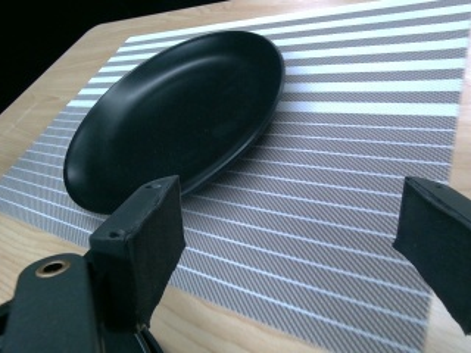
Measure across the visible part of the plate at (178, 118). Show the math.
Actual size ≈ 20.3 cm
Edge pixels: (71, 195), (277, 50)
Size in pixels = √((277 − 71)² + (195 − 50)²) = 252 px
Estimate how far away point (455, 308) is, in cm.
7.4
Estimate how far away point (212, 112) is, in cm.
28.2
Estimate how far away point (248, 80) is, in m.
0.284
